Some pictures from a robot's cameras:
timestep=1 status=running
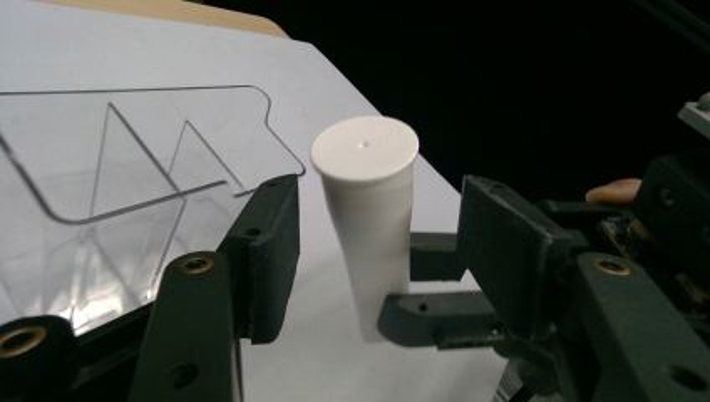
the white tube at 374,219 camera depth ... 10.7 cm
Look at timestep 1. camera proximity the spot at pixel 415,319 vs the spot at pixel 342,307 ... The spot at pixel 415,319
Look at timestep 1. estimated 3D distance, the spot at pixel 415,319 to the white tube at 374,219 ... 3.9 cm
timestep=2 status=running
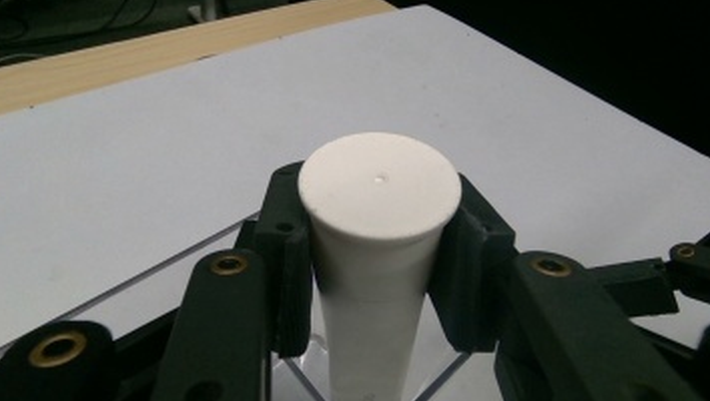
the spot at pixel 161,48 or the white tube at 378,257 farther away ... The spot at pixel 161,48
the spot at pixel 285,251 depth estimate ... 7.9 cm
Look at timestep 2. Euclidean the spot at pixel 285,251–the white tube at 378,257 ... 1.8 cm
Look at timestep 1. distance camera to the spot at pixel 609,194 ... 16.8 cm
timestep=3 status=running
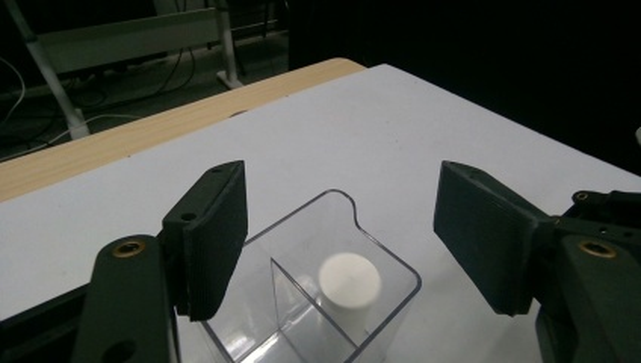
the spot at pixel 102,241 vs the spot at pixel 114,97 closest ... The spot at pixel 102,241
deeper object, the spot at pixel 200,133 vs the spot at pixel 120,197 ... The spot at pixel 200,133
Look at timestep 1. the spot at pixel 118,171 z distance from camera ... 18.6 cm
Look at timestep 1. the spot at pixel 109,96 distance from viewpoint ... 15.4 cm
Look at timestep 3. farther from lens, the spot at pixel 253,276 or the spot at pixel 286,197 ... The spot at pixel 286,197
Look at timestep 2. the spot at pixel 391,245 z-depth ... 8.3 cm
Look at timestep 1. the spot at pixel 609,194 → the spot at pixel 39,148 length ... 24.7 cm
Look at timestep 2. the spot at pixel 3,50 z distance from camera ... 134.6 cm
